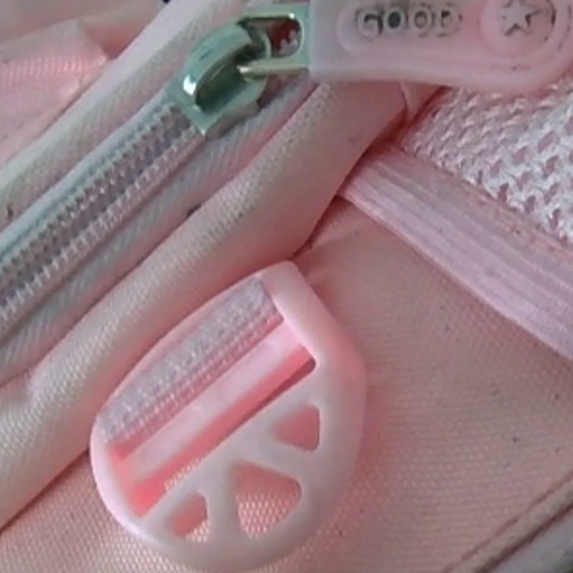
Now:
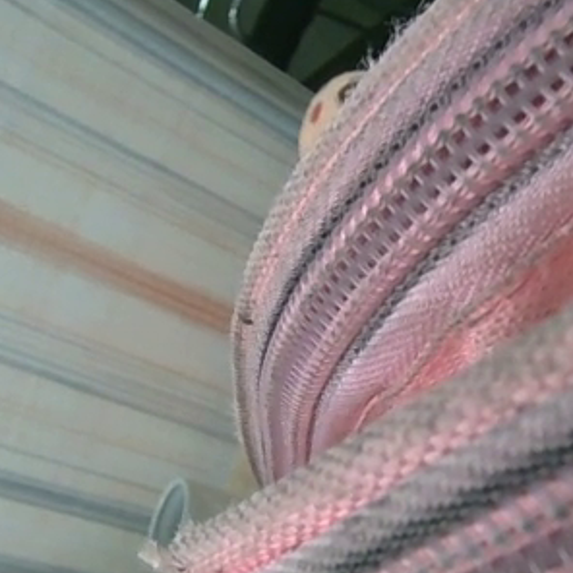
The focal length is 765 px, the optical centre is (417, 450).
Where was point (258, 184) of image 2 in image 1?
hidden
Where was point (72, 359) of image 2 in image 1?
hidden
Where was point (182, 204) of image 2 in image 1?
hidden
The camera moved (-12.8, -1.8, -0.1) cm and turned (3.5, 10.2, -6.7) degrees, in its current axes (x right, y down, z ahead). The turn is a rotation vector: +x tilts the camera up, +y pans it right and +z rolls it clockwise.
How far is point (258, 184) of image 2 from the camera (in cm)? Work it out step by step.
Match in image 1: hidden, so can't triangulate
Depth ≈ 81.4 cm
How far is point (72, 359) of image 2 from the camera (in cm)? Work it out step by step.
Match in image 1: hidden, so can't triangulate
Depth ≈ 71.3 cm
